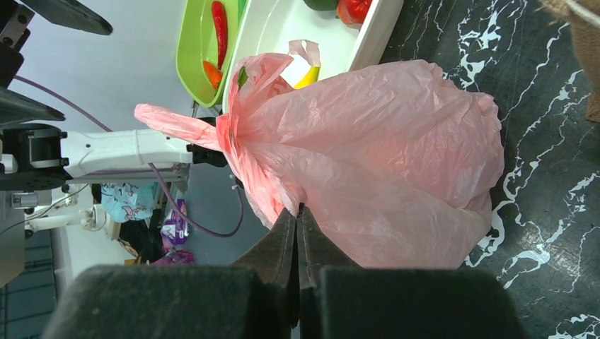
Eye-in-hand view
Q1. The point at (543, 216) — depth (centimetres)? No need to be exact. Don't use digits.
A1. thirty centimetres

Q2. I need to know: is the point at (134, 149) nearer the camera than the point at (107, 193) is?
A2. yes

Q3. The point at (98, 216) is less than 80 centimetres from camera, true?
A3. no

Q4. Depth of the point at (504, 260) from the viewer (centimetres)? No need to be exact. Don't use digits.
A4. thirty-three centimetres

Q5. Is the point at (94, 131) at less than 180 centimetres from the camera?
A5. yes

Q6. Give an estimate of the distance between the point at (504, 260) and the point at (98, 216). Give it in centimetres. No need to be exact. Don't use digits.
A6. one hundred fifty centimetres

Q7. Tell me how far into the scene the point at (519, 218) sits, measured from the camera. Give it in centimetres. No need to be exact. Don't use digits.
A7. thirty-two centimetres

